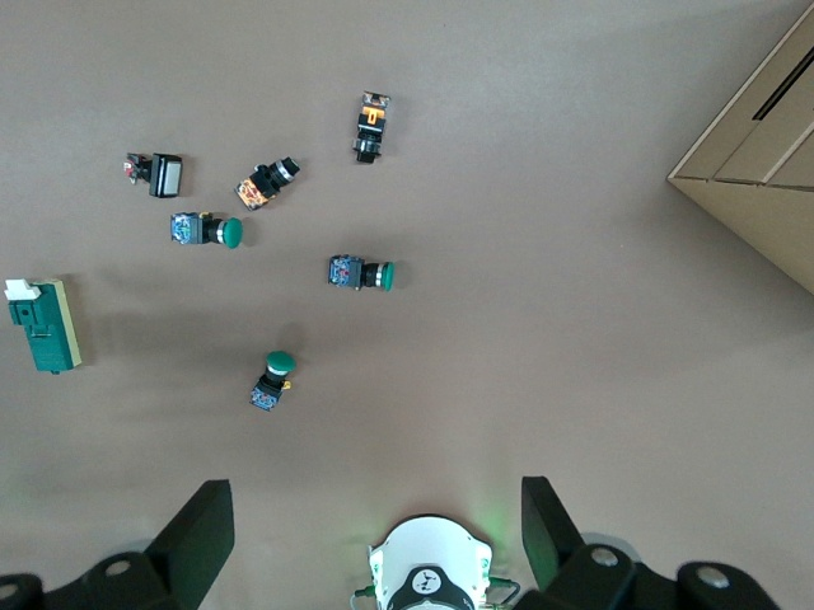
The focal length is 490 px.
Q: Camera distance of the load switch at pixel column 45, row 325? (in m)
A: I'd say 0.629 m.
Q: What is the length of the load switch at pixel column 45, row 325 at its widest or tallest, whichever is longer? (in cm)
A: About 12.6 cm, I think.
